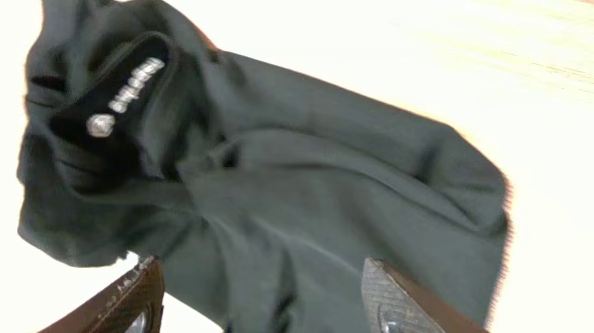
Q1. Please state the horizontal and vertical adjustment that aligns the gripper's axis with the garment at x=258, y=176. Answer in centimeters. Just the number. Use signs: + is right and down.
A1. (-0.8, 3.1)

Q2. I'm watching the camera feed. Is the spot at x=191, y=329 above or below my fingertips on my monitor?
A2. Below

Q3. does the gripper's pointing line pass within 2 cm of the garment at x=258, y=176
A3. No

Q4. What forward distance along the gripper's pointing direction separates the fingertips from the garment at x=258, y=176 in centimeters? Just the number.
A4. 11.7

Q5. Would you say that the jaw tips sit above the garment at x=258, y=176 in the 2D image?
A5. No

